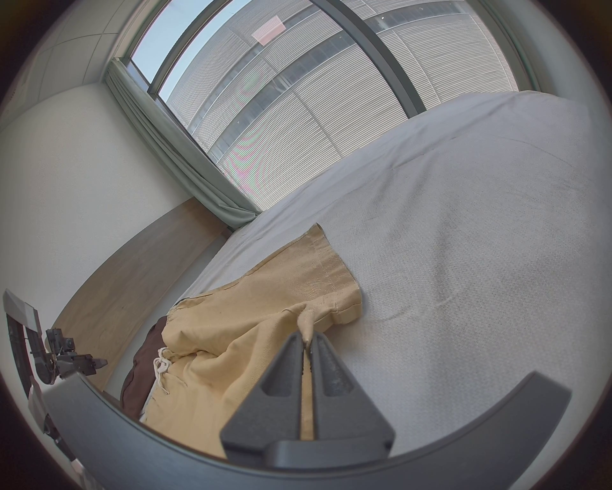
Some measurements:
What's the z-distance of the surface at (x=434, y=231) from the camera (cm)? About 14 cm
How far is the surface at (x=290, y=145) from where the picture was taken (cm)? About 100 cm
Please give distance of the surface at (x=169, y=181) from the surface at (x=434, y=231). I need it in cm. About 162 cm
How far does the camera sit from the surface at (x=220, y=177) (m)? About 1.09 m
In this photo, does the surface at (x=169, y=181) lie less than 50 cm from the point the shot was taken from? No
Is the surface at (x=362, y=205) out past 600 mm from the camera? No
